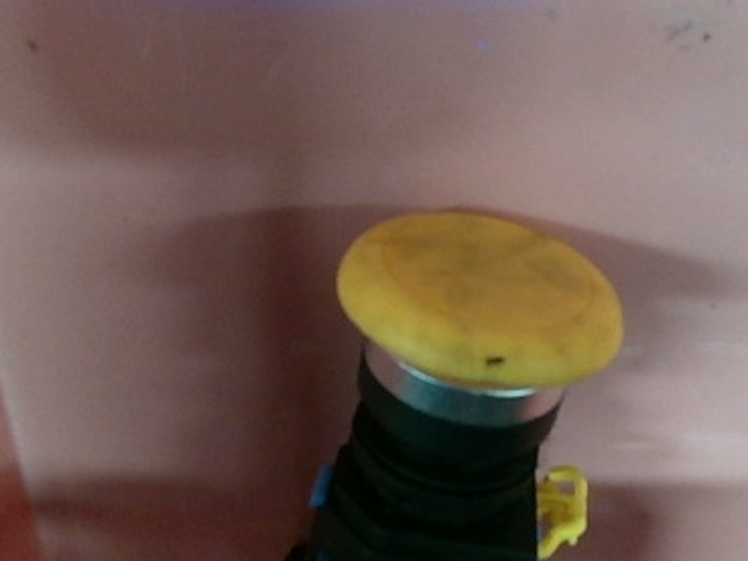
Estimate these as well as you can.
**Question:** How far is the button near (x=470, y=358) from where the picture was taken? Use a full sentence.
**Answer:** The estimated depth of the button near (x=470, y=358) from the camera is 0.100 m.

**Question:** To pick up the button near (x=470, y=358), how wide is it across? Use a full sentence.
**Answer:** Side to side, the width of the button near (x=470, y=358) is about 0.039 m.

